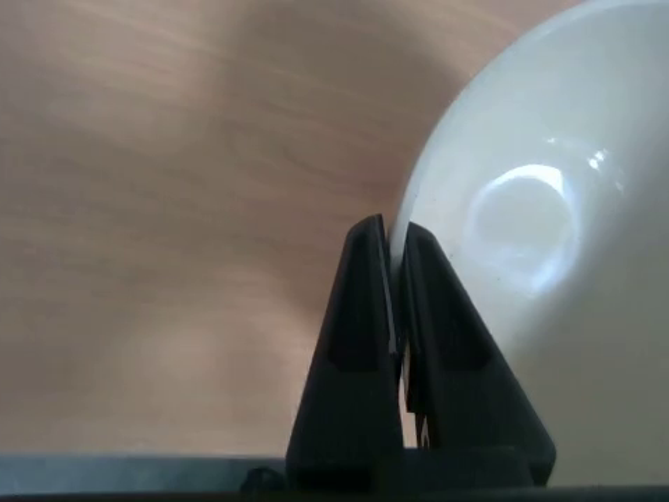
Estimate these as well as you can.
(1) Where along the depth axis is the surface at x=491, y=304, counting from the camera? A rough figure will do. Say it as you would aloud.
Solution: seventeen centimetres
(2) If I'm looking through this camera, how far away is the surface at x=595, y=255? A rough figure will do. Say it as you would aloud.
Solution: eighteen centimetres
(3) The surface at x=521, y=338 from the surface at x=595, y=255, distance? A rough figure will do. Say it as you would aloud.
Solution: four centimetres
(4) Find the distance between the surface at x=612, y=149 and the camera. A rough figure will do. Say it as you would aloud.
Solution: sixteen centimetres
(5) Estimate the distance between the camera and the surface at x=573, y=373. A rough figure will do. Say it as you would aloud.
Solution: seventeen centimetres
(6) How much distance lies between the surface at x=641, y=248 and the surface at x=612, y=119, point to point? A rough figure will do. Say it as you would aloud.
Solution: five centimetres
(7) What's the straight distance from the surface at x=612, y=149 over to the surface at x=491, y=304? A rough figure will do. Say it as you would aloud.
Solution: seven centimetres
